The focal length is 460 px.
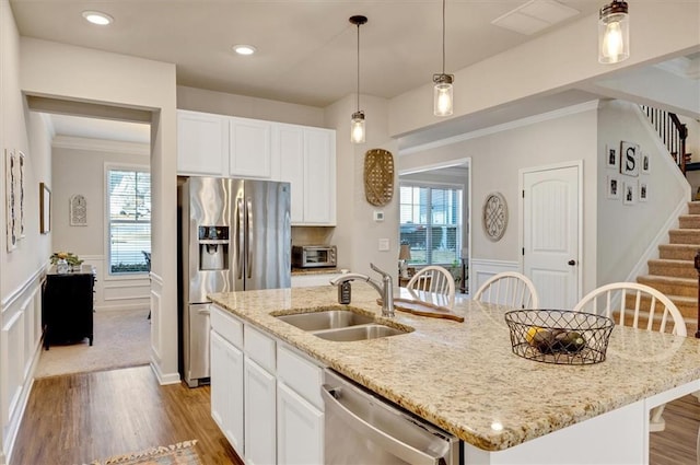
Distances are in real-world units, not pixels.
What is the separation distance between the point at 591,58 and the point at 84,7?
3.26m

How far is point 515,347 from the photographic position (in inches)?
60.5

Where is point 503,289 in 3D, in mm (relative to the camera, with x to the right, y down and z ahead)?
(1940, 718, 5770)

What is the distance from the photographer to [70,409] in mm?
3273

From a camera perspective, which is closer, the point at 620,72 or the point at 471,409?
the point at 471,409

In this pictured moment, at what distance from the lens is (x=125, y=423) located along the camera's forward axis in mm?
3059

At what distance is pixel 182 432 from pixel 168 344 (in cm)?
111

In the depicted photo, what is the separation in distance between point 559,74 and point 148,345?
4.79m

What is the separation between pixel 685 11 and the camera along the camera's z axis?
2.55 metres

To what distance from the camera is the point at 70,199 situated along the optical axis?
23.0 feet

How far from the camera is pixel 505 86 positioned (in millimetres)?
3572

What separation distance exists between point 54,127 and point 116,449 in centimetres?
520

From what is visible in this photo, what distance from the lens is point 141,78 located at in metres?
3.74

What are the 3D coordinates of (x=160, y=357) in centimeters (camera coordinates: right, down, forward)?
(-162, 107, 390)

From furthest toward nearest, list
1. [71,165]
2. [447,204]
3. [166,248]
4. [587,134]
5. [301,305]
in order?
[447,204] → [71,165] → [587,134] → [166,248] → [301,305]

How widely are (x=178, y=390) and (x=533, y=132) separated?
4857 mm

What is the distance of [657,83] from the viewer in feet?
13.7

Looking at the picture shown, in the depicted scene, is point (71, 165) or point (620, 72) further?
point (71, 165)

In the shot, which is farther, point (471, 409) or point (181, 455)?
point (181, 455)

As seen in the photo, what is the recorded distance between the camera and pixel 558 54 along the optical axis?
3184 millimetres

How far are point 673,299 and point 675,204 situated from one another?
1.82 meters

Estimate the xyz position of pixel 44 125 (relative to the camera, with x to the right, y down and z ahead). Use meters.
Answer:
(-3.67, -1.29, 5.48)

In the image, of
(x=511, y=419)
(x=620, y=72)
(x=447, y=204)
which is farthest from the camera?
(x=447, y=204)
